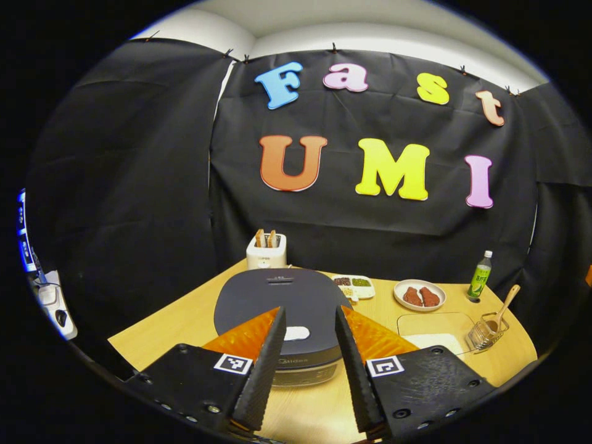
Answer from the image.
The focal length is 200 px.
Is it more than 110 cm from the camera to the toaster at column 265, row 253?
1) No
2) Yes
1

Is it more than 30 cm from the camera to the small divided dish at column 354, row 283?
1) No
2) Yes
2

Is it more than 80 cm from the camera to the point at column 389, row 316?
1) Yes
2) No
2

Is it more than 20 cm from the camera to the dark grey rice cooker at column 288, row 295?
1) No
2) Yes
2

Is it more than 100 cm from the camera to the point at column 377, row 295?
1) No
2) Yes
1

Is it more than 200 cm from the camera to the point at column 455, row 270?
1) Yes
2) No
2

